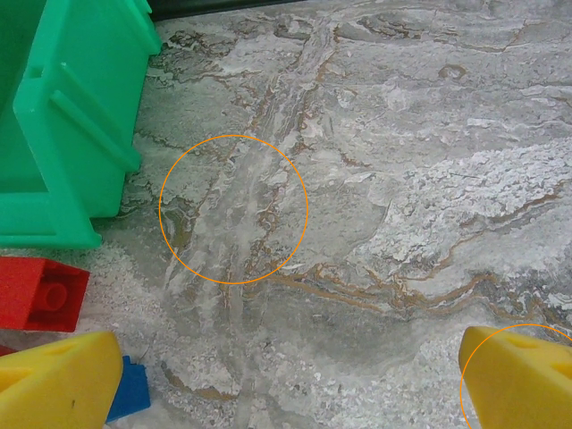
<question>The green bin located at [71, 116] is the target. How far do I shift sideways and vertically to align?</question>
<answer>left: 9.2 cm and up: 4.7 cm</answer>
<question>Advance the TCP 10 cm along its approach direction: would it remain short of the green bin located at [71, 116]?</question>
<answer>no</answer>
